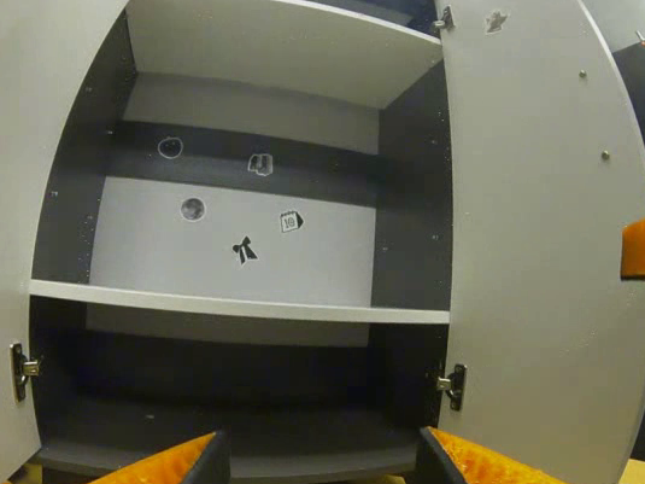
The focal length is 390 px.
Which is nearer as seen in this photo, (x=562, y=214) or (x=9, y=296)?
(x=9, y=296)

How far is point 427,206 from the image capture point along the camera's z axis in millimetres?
519

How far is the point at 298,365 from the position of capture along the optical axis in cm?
60.4

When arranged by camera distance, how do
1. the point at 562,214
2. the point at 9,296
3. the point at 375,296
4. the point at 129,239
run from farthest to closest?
1. the point at 375,296
2. the point at 129,239
3. the point at 562,214
4. the point at 9,296

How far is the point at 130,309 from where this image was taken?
0.530 meters

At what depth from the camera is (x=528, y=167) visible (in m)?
0.335

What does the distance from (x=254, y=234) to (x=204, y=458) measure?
1.725 ft

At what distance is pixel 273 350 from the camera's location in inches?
23.33

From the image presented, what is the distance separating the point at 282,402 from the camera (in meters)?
0.588

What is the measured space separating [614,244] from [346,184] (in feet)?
1.612

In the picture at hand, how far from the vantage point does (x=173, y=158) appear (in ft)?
1.932

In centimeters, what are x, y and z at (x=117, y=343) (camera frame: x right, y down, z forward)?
(-31.3, 16.8, 51.7)

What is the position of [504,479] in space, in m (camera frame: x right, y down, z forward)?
(0.055, 0.081, 0.088)

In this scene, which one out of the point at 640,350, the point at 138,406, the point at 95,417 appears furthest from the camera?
the point at 138,406

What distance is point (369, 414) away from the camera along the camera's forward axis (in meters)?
0.549

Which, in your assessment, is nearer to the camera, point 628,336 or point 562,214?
point 628,336

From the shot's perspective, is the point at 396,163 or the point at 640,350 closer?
the point at 640,350

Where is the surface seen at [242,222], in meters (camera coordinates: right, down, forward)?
(-0.128, -0.036, 0.620)

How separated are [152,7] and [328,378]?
0.705 meters

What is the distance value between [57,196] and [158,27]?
1.046 feet

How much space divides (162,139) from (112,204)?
0.470ft

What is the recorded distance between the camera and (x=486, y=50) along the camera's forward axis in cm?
39.7

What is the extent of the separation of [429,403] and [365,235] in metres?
0.353
